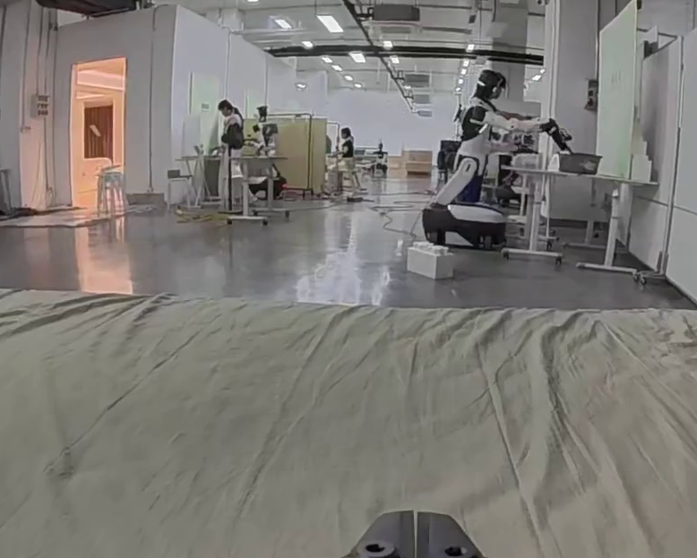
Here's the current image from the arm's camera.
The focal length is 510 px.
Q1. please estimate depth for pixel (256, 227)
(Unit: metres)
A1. About 5.4 metres

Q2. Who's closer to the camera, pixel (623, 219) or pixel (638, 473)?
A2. Pixel (638, 473)

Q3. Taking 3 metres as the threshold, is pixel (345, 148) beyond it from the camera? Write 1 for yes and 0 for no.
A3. 1

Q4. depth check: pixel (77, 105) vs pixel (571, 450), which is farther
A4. Pixel (77, 105)

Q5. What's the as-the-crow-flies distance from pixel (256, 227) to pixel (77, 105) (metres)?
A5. About 4.1 metres

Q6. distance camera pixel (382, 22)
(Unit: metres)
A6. About 7.1 metres

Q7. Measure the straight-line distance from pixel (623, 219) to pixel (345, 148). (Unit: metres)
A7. About 4.2 metres

